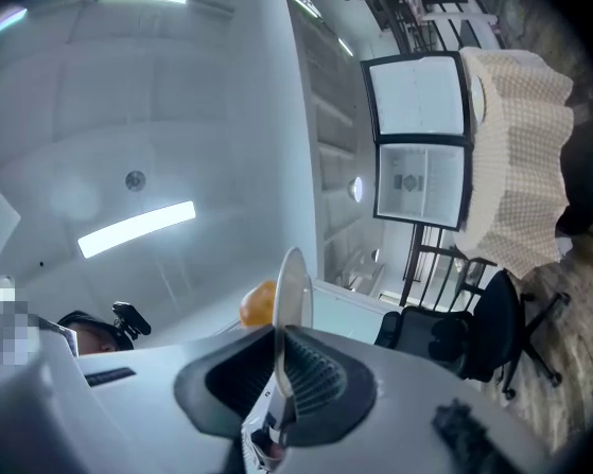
Q1. What's the depth to the surface at <384, 214>, in cm?
A1. 82 cm.

Q2. Tell me the distance from the viewpoint to the surface at <261, 188>. Answer in cm.
A2. 248 cm.

Q3. distance the surface at <261, 188> and the surface at <361, 127>
Answer in cm.
A3. 482 cm.

